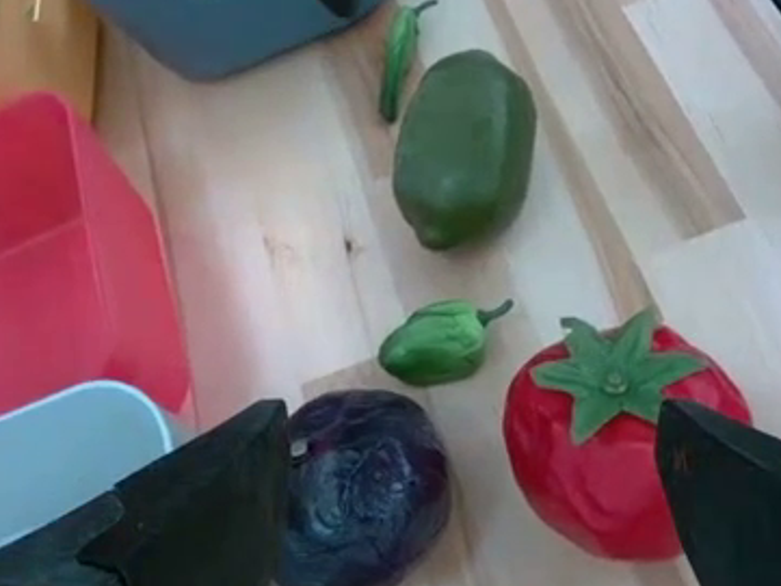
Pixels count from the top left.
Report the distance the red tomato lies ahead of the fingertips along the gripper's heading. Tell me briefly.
About 0.06 m, forward only.

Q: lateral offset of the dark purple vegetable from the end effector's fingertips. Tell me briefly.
0.02 m to the left.

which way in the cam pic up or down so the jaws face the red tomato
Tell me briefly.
Go down to aim at the red tomato.

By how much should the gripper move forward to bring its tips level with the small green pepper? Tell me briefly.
0.13 m from the fingertips.

